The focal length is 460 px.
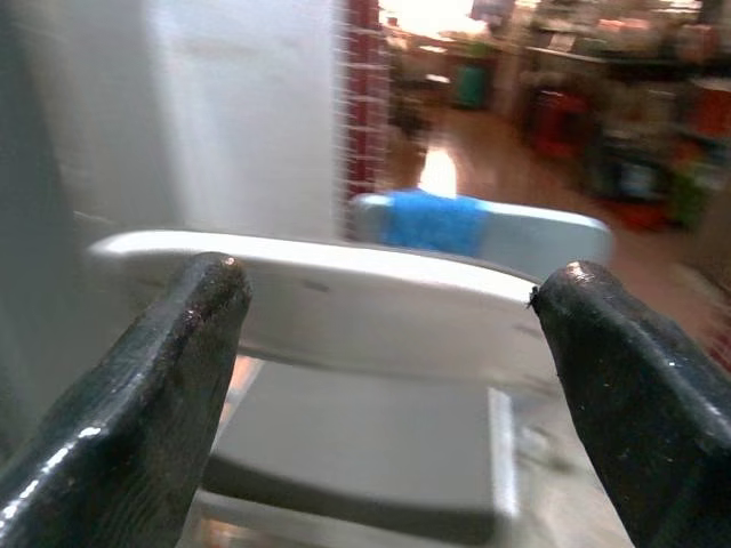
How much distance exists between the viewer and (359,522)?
19.62 inches

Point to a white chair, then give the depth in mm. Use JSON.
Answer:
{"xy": [344, 309], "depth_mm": 318}

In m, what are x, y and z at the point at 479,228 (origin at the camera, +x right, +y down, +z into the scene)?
(0.166, -0.058, 0.662)

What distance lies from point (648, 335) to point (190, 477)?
75 millimetres

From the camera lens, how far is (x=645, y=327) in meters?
0.07

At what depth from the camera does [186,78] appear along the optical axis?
81.7 centimetres

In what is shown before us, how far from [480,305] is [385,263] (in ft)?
0.21

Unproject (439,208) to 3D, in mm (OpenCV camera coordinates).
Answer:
(108, -88, 663)

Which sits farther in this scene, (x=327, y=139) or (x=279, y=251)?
(x=327, y=139)

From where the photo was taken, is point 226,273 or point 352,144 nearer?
point 226,273

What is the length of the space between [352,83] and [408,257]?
23.64 inches

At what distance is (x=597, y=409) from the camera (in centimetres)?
7.8

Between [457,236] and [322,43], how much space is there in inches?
16.40

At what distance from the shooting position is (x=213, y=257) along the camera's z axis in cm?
9.4

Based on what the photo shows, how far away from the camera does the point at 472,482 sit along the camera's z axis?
54.6 cm

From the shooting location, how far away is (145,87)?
0.78 metres

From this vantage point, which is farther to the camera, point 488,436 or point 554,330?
point 488,436

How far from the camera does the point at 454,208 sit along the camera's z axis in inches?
25.97
